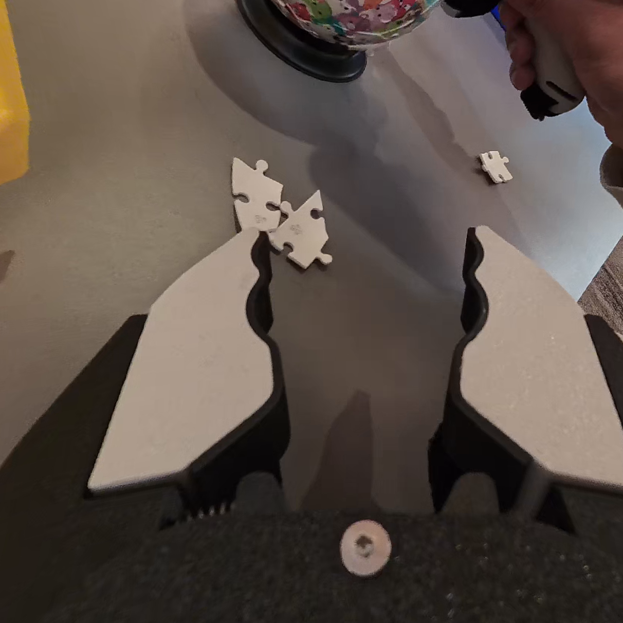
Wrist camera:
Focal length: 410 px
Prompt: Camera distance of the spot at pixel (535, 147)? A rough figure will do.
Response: That's 0.34 m.

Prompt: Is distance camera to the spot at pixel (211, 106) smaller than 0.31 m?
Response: yes

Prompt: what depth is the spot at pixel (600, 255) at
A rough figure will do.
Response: About 0.33 m.

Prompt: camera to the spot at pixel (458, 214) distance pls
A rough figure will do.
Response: Depth: 0.26 m.

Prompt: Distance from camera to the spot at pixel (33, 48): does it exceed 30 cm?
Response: no

